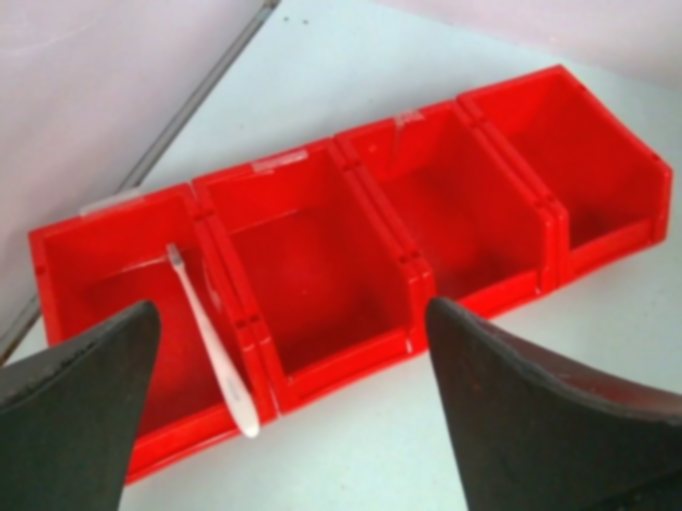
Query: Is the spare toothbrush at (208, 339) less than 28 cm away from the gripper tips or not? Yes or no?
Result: yes
